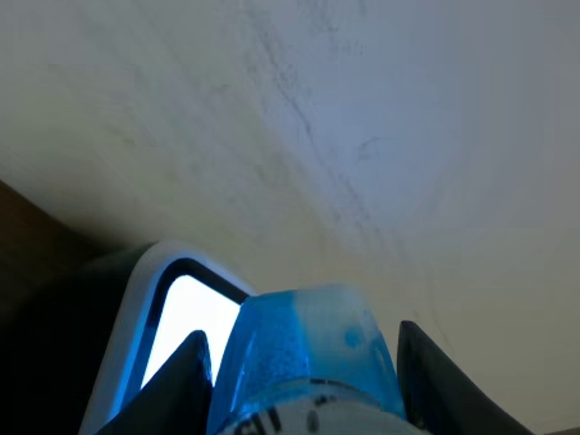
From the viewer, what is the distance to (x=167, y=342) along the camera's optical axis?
0.140m

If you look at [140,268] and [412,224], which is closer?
[140,268]

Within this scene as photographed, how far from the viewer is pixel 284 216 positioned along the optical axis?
244 mm

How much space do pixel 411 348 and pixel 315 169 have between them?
0.147 meters

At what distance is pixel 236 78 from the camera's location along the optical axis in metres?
0.177

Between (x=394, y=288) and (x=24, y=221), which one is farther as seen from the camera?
(x=394, y=288)

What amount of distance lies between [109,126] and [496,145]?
0.643 ft

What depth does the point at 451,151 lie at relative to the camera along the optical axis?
0.221 metres

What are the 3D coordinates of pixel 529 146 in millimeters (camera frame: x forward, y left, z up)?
(226, -132, 39)

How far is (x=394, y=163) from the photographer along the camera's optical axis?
222 millimetres

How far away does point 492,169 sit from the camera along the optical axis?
235mm

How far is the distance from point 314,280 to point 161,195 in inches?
4.95

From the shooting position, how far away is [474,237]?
0.278m

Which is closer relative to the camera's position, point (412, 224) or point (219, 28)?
point (219, 28)

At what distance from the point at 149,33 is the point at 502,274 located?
11.58 inches

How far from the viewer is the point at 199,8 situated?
0.154 meters

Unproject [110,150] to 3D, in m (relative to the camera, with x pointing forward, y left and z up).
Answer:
(0.197, 0.085, 0.032)

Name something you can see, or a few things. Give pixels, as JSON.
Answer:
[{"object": "bottle", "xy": [301, 347]}]
